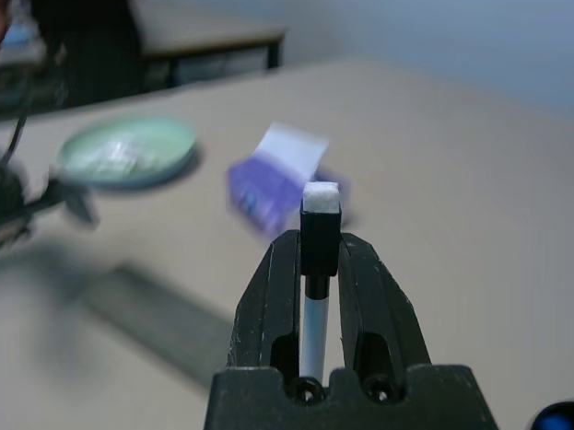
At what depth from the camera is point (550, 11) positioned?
1.06 meters

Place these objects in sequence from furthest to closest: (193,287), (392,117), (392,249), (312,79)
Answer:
(312,79)
(392,117)
(392,249)
(193,287)

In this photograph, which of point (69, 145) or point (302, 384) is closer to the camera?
point (302, 384)

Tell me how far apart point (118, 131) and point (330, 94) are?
49.5 cm

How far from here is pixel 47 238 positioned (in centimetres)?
40.1

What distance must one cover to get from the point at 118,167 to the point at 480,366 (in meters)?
0.48

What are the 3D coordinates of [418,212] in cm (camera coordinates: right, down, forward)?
(17.6, -0.4, 48.5)

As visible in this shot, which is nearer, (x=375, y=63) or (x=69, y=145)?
(x=69, y=145)

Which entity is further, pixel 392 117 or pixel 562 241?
pixel 392 117

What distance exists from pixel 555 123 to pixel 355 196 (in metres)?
0.59

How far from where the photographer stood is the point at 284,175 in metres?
0.41

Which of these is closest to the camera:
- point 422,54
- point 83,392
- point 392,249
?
point 83,392

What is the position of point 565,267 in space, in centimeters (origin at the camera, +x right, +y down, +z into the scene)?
(31.7, 6.0, 41.4)

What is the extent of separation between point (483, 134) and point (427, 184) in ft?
0.89

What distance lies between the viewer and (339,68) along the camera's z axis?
1068 millimetres

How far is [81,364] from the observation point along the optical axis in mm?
286

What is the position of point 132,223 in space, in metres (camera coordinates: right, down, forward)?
(-0.186, 0.010, 0.432)

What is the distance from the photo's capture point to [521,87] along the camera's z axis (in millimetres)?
1191

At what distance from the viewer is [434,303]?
0.36 m

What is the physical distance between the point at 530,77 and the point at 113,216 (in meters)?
1.30

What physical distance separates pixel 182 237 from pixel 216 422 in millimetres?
377

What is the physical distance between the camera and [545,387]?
11.63 inches

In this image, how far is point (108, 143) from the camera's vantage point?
513 millimetres
